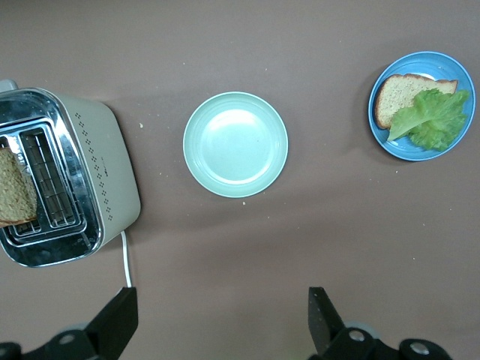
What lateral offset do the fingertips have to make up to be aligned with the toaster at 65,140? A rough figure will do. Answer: Roughly 23 cm left for the toaster at 65,140.
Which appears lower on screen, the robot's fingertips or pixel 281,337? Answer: Pixel 281,337 is lower in the 2D image.
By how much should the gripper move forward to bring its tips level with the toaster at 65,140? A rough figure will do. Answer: The toaster at 65,140 is 24 cm ahead.
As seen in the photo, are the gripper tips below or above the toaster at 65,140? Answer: In the photo, the gripper tips are below the toaster at 65,140.
